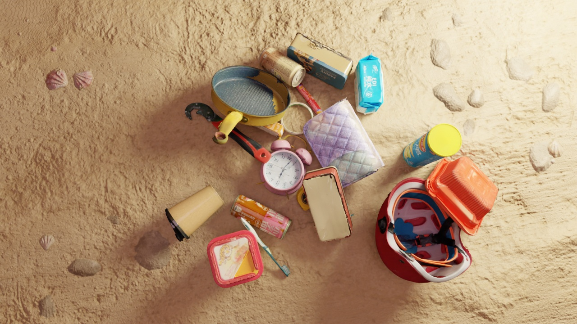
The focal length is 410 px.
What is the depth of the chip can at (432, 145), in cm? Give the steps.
Edges: (408, 165), (458, 130)
Physical size across the line of sight ≈ 14.2 cm
Size in the image = sqrt((458 - 408)^2 + (165 - 130)^2) = 61 px
Distance from the camera = focal length * physical size / size in the image = 410 * 14.2 / 61 = 95.4 cm
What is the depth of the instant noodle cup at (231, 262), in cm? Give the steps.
Edges: (210, 266), (260, 251)
Physical size across the line of sight ≈ 12.3 cm
Size in the image = sqrt((260 - 210)^2 + (266 - 251)^2) = 52 px
Distance from the camera = focal length * physical size / size in the image = 410 * 12.3 / 52 = 97.0 cm
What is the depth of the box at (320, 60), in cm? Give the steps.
Edges: (289, 45), (347, 75)
Physical size across the line of sight ≈ 16.8 cm
Size in the image = sqrt((347 - 289)^2 + (75 - 45)^2) = 65 px
Distance from the camera = focal length * physical size / size in the image = 410 * 16.8 / 65 = 106.0 cm
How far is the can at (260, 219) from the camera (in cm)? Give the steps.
Edges: (234, 203), (287, 230)
Physical size across the line of sight ≈ 14.9 cm
Size in the image = sqrt((287 - 234)^2 + (230 - 203)^2) = 59 px
Distance from the camera = focal length * physical size / size in the image = 410 * 14.9 / 59 = 103.5 cm
